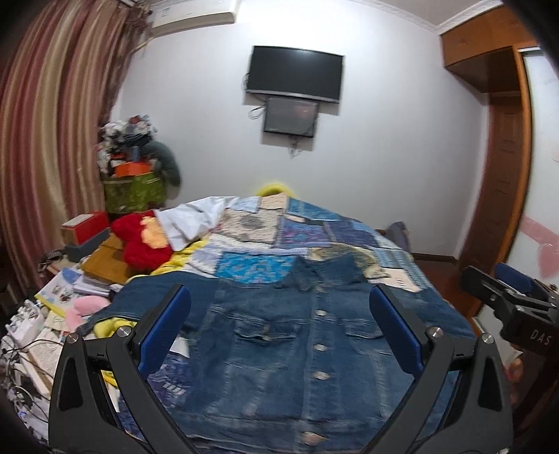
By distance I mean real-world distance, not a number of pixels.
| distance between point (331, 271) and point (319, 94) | 144 cm |
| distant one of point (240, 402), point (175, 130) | Point (175, 130) |
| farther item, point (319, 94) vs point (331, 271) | Point (319, 94) |
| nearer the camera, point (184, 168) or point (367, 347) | Point (367, 347) |
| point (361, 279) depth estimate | 54 cm |
